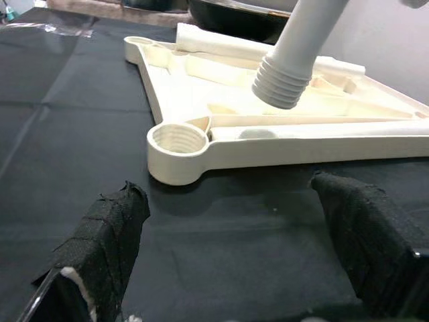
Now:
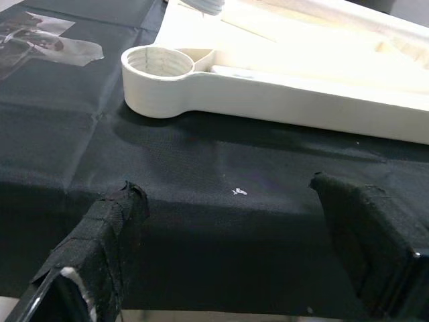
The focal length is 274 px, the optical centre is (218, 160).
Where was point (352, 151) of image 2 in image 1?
[264, 219]
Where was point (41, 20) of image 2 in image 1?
out of view
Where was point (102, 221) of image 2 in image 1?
on the gripper
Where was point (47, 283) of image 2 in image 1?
on the gripper
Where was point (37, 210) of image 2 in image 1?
out of view
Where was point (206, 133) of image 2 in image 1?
hidden
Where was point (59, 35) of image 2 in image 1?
out of view
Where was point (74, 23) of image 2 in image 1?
out of view
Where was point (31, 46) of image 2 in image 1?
out of view
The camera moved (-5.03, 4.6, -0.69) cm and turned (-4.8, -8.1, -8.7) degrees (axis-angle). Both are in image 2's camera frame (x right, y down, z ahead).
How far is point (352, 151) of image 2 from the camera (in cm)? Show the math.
In image 1: (264, 219)
Lens distortion: small
With the camera's turn undone = (264, 219) rotated by (4.8, 8.1, 8.7) degrees = (296, 206)
Disparity in x = 296 - 352 = -56 px
Pixels from centre = 296 - 218 = 78 px
Depth = (focal length · move right - pixels from centre · move ahead) / disparity = (274 · (-5.03) - 78 · (-0.69)) / (-56) = (-1378.22 - (-53.82)) / (-56) = -1324.4 / (-56) = 23.7 cm
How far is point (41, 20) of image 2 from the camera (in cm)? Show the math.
In image 1: out of view, so can't triangulate
Estimated depth ≈ 28.9 cm
